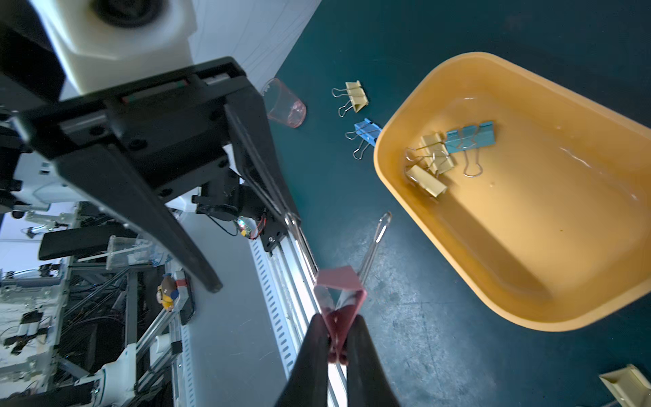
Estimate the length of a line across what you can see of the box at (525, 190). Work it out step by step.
Physical size ≈ 19.5 cm
Edges: (476, 294), (572, 92)
Size in the image = √((572 - 476)² + (294 - 92)²) = 224 px
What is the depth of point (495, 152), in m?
0.272
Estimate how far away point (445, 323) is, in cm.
27.1
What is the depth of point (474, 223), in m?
0.270
